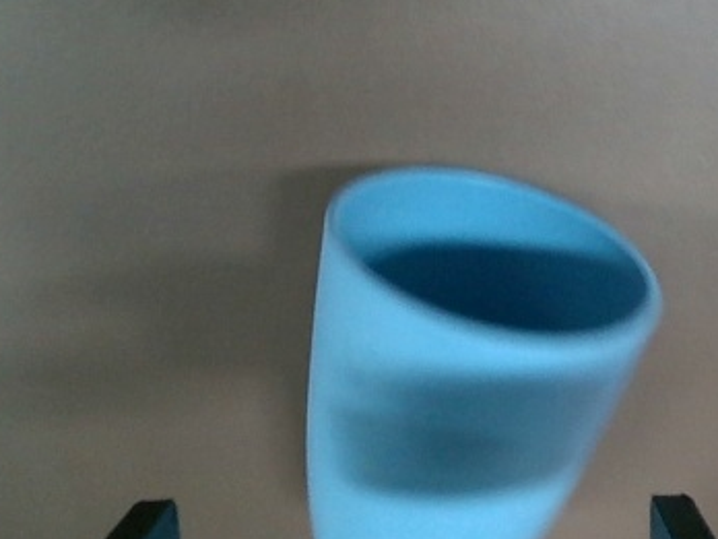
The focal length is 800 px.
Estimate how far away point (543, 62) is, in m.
0.203
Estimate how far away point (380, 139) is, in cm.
21.0
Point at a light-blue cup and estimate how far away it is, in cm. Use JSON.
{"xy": [426, 356], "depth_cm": 16.6}
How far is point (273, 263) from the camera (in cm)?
22.3
